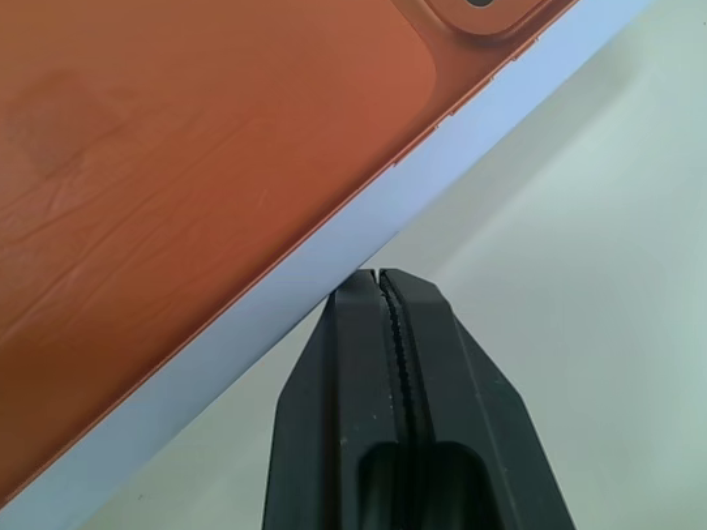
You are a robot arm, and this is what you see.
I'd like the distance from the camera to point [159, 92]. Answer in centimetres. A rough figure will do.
~9cm
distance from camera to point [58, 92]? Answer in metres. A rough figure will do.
~0.09m
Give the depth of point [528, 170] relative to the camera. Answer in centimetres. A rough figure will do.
~14cm
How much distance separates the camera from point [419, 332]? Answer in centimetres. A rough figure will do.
~7cm
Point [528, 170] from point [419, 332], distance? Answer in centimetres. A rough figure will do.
~9cm
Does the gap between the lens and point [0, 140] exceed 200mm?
no
